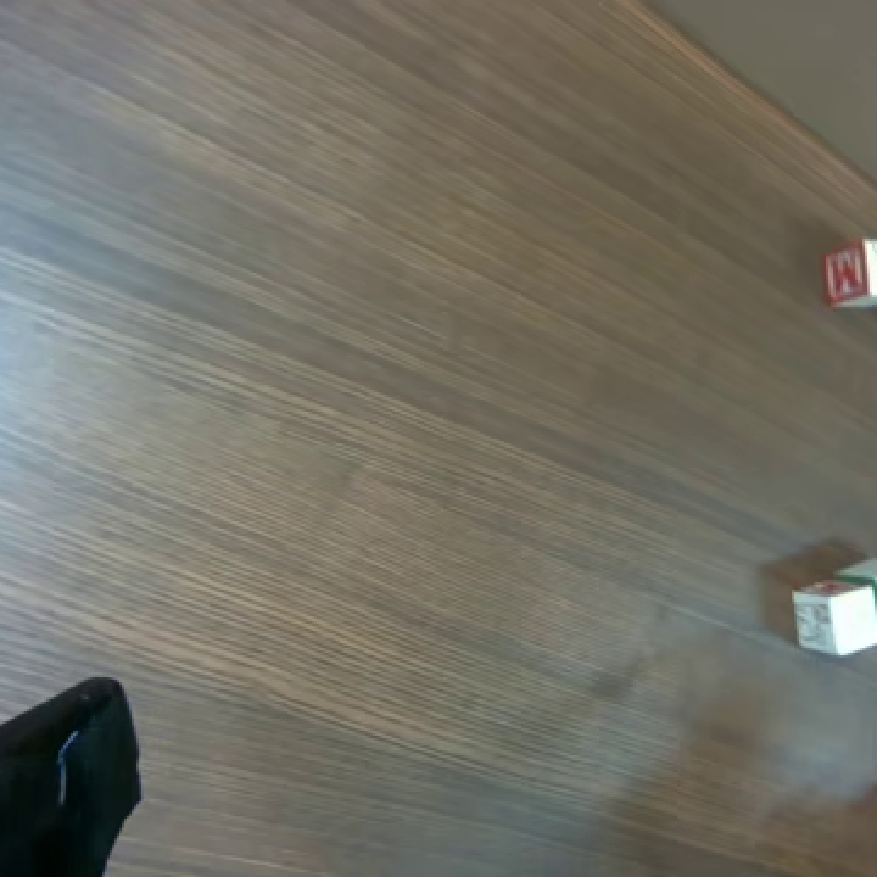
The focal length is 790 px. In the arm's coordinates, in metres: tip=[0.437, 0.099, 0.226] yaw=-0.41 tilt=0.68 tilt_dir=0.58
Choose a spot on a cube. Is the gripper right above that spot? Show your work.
Cube: pixel (866, 269)
Going straight down, the gripper lands at: (274, 577)
Offset right in the image ≈ 0.297 m
Offset up in the image ≈ 0.159 m
Image right, in the arm's axes = (cos(yaw), sin(yaw)) = (cos(-0.41), sin(-0.41)) = (0.917, -0.399)
Image up, in the arm's axes = (-sin(yaw), cos(yaw)) = (0.399, 0.917)
Move = offset right × image right + offset up × image up = 0.297 × (0.917, -0.399) + 0.159 × (0.399, 0.917) = (0.336, 0.027) m
Goal = tip + move = (0.437, 0.099) + (0.336, 0.027) = (0.773, 0.126) m
Length of the move = √(0.336² + 0.027²) = 0.337 m
Lined up (within 0.02 m)? 0.337 ≥ 0.02, so no
